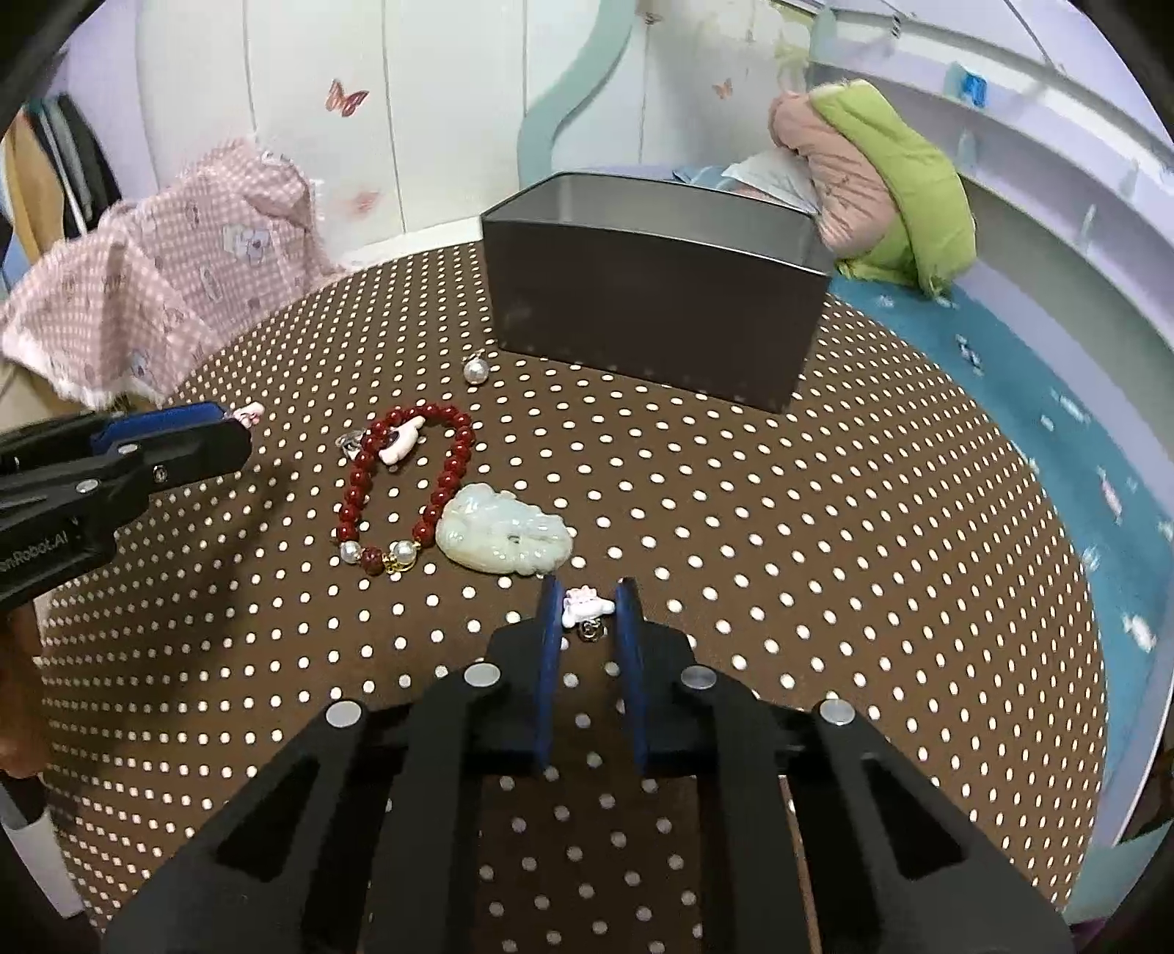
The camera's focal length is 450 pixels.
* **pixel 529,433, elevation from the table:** 0.000 meters
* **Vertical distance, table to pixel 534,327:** 0.016 meters
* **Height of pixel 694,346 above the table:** 0.024 meters
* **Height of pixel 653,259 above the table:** 0.059 meters
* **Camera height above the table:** 0.126 meters
